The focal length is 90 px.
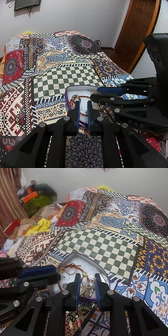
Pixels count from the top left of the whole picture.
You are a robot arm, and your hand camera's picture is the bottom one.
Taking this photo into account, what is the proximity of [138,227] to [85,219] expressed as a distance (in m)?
0.288

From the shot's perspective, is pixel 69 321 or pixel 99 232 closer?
pixel 69 321

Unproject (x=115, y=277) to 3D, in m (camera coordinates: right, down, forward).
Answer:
(0.063, 0.052, 0.158)

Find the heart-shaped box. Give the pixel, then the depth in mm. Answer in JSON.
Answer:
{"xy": [75, 255], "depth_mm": 164}

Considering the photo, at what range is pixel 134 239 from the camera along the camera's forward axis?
0.200m

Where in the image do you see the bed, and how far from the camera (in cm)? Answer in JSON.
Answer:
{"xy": [102, 245], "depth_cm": 20.6}

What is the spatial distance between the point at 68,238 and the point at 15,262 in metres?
0.154

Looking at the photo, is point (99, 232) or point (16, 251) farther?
point (16, 251)

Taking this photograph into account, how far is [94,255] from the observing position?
0.199 m

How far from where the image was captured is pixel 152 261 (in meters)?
0.166

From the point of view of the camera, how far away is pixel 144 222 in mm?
371

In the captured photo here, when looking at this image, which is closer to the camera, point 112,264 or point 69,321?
point 69,321

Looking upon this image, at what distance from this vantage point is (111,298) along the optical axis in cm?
6.7

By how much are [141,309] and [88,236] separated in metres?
0.198

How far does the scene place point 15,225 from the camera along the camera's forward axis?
85.0 centimetres

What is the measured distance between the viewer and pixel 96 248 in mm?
204

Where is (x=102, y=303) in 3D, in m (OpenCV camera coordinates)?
(0.017, 0.046, 0.065)

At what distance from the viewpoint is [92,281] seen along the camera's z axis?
0.140m

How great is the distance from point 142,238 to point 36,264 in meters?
0.309
